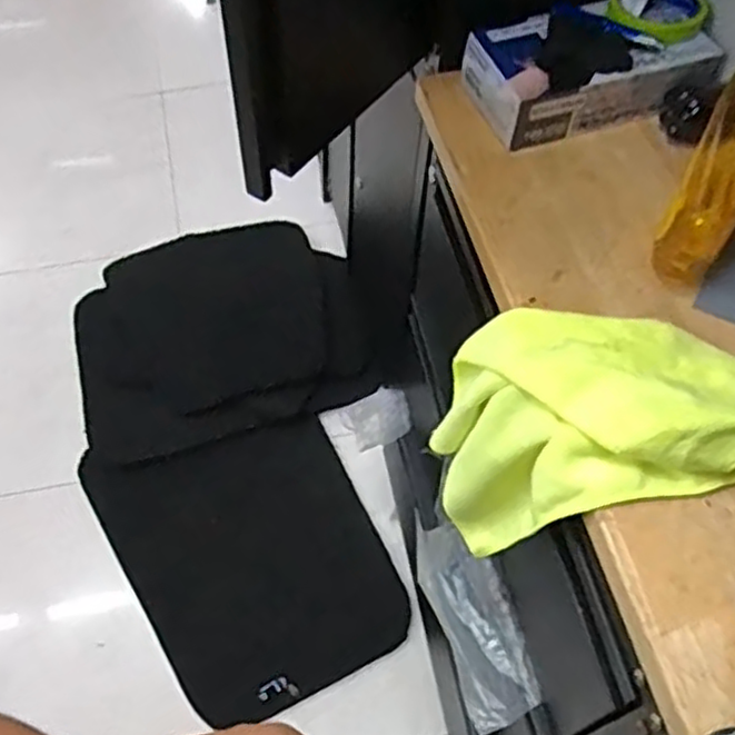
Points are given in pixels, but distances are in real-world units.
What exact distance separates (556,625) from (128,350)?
1072 mm

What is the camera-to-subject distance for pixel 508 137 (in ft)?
2.475

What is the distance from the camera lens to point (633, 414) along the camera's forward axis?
1.866 feet

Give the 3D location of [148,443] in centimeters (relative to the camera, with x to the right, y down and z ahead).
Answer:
(-43.3, 14.9, 144.8)

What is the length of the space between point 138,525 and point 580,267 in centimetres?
103.9

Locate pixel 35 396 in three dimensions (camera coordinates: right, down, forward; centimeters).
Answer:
(-68.7, 5.9, 150.1)

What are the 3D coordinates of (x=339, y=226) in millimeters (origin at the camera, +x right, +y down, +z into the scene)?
(-68, -334, 1796)

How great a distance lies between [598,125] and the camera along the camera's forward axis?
30.76 inches

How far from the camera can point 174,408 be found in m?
1.479

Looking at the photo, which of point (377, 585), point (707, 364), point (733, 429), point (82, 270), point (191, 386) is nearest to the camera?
point (733, 429)

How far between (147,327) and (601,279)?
1.112 metres

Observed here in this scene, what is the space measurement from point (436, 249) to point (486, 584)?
0.583 meters

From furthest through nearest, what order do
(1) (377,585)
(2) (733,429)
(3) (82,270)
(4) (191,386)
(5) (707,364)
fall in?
(3) (82,270) > (4) (191,386) > (1) (377,585) > (5) (707,364) > (2) (733,429)

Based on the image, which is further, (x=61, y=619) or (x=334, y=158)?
(x=334, y=158)

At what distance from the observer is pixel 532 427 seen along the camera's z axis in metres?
0.611

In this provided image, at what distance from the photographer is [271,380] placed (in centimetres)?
147.4

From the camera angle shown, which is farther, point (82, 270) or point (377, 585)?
point (82, 270)

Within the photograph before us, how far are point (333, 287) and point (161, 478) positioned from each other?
518 millimetres

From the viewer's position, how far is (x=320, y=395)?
1450 mm

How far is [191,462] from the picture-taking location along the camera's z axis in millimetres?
1440

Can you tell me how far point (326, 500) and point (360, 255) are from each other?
0.489 m

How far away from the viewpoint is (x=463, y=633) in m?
0.816

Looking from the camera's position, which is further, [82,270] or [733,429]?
[82,270]
